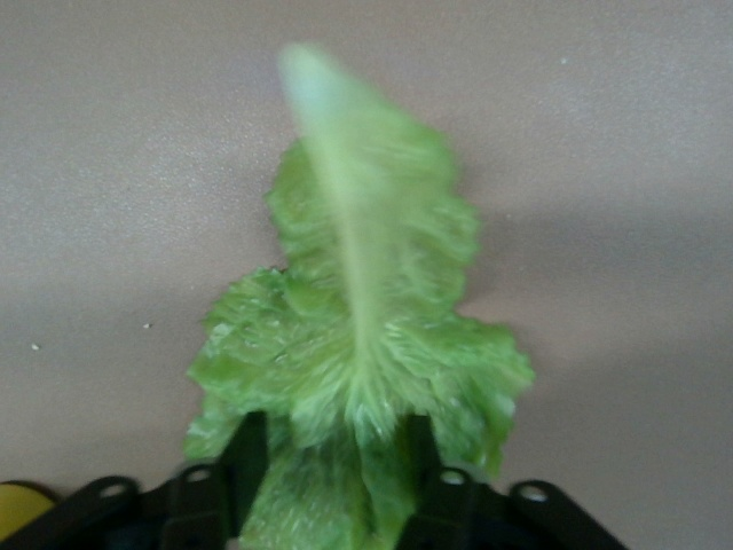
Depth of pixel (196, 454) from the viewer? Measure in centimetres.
15.5
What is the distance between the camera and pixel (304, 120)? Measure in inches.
5.7
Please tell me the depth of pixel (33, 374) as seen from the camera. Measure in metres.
0.162
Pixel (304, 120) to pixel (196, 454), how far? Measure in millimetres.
121
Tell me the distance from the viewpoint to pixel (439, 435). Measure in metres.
0.137
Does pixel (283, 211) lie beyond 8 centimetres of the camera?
Yes
